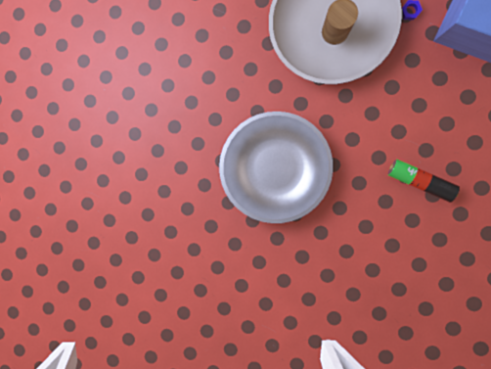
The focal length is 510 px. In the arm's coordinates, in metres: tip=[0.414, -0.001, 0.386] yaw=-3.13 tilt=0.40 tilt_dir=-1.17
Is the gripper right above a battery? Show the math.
Battery: pixel (424, 180)
Where the gripper would land: (253, 224)
Error right in the image ≈ 0.128 m
Error up in the image ≈ 0.036 m
Image right, in the arm's axes = (cos(yaw), sin(yaw)) = (cos(-3.13), sin(-3.13)) = (-1.000, -0.012)
Image up, in the arm's axes = (-sin(yaw), cos(yaw)) = (0.012, -1.000)
Move = error right × image right + error up × image up = 0.128 × (-1.000, -0.012) + 0.036 × (0.012, -1.000) = (-0.128, -0.038) m
Goal = tip + move = (0.414, -0.001) + (-0.128, -0.038) = (0.286, -0.039) m
Distance to move = √((-0.128)² + (-0.038)²) = 0.134 m
Lined up (within 0.02 m)? 0.134 ≥ 0.02, so no
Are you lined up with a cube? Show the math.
Cube: pixel (473, 14)
Where the gripper would land: (253, 224)
Error right in the image ≈ 0.150 m
Error up in the image ≈ 0.147 m
Image right, in the arm's axes = (cos(yaw), sin(yaw)) = (cos(-3.13), sin(-3.13)) = (-1.000, -0.012)
Image up, in the arm's axes = (-sin(yaw), cos(yaw)) = (0.012, -1.000)
Move = error right × image right + error up × image up = 0.150 × (-1.000, -0.012) + 0.147 × (0.012, -1.000) = (-0.148, -0.149) m
Goal = tip + move = (0.414, -0.001) + (-0.148, -0.149) = (0.266, -0.150) m
Distance to move = √((-0.148)² + (-0.149)²) = 0.210 m
Lined up (within 0.02 m)? 0.210 ≥ 0.02, so no
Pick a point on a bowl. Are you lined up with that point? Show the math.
Bowl: pixel (276, 167)
Where the gripper would land: (253, 224)
Error right in the image ≈ 0.019 m
Error up in the image ≈ 0.048 m
Image right, in the arm's axes = (cos(yaw), sin(yaw)) = (cos(-3.13), sin(-3.13)) = (-1.000, -0.012)
Image up, in the arm's axes = (-sin(yaw), cos(yaw)) = (0.012, -1.000)
Move = error right × image right + error up × image up = 0.019 × (-1.000, -0.012) + 0.048 × (0.012, -1.000) = (-0.018, -0.048) m
Goal = tip + move = (0.414, -0.001) + (-0.018, -0.048) = (0.396, -0.049) m
Distance to move = √((-0.018)² + (-0.048)²) = 0.051 m
Lined up (within 0.02 m)? 0.051 ≥ 0.02, so no
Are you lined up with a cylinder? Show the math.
Cylinder: pixel (339, 21)
Where the gripper would land: (253, 224)
Error right in the image ≈ 0.064 m
Error up in the image ≈ 0.149 m
Image right, in the arm's axes = (cos(yaw), sin(yaw)) = (cos(-3.13), sin(-3.13)) = (-1.000, -0.012)
Image up, in the arm's axes = (-sin(yaw), cos(yaw)) = (0.012, -1.000)
Move = error right × image right + error up × image up = 0.064 × (-1.000, -0.012) + 0.149 × (0.012, -1.000) = (-0.062, -0.150) m
Goal = tip + move = (0.414, -0.001) + (-0.062, -0.150) = (0.352, -0.151) m
Distance to move = √((-0.062)² + (-0.150)²) = 0.162 m
Lined up (within 0.02 m)? 0.162 ≥ 0.02, so no
